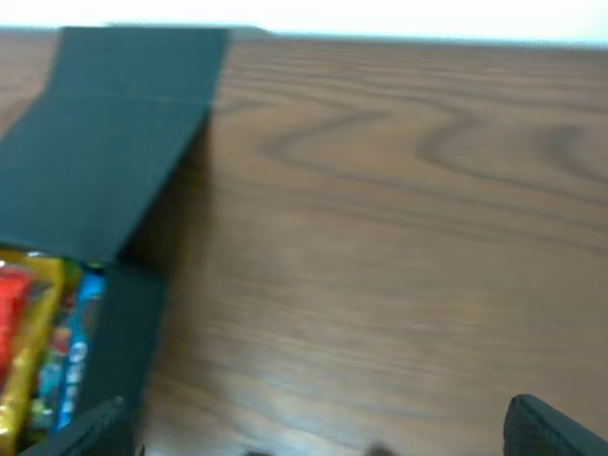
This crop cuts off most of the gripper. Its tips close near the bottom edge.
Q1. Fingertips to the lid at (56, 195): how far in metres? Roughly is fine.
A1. 0.40

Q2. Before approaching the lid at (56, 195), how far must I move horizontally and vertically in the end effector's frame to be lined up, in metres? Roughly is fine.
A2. left: 0.22, then down: 0.06

